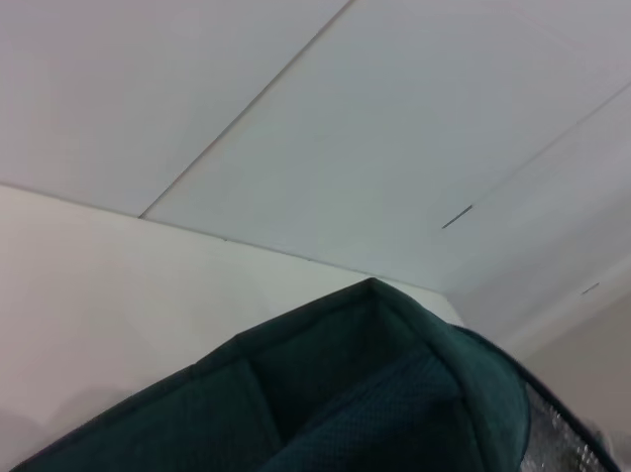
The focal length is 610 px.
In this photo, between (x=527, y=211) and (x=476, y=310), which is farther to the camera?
(x=476, y=310)

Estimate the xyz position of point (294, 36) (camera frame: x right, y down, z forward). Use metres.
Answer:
(-0.013, -0.124, 0.384)

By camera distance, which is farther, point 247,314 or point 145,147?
point 247,314

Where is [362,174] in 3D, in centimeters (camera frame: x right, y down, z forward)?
(4.2, -5.5, 55.0)

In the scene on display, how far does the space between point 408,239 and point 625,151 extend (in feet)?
1.012

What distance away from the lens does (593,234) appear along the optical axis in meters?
1.014

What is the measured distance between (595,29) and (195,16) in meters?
0.358

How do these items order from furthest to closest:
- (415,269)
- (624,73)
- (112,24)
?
(415,269)
(624,73)
(112,24)

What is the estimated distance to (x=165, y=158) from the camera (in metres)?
0.423

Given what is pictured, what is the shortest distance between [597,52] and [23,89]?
0.474 metres

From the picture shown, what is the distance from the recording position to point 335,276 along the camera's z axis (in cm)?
67.1

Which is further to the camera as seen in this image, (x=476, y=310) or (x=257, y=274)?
(x=476, y=310)

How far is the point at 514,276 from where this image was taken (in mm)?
1014

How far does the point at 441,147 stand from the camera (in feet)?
1.877

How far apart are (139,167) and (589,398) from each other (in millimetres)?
1578

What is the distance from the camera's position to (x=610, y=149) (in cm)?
75.4

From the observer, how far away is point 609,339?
1641 mm

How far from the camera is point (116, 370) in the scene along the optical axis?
1.176ft

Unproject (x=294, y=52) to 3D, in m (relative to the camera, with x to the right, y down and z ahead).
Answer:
(-0.014, -0.117, 0.395)

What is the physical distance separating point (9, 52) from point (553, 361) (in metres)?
1.665

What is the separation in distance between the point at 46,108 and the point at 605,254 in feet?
3.497

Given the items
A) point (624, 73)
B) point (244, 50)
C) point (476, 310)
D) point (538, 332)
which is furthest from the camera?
point (538, 332)

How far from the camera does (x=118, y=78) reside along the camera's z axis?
0.352 m
